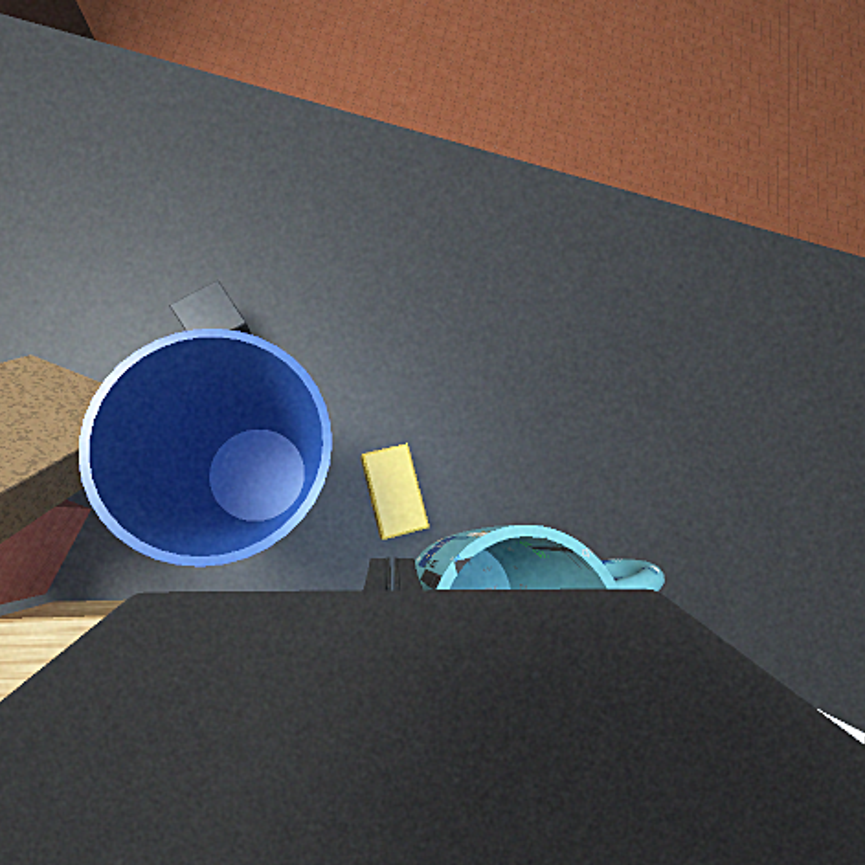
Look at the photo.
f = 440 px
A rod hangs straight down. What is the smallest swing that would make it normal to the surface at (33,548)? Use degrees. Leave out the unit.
90
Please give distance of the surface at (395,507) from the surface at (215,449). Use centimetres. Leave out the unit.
10.2
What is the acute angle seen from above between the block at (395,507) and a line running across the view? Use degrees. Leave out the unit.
75
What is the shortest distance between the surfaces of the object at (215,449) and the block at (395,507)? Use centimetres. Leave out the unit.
2.7
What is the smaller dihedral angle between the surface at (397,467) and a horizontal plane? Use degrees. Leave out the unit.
0
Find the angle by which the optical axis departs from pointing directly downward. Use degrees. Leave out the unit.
17
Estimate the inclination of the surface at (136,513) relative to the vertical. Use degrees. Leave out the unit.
7
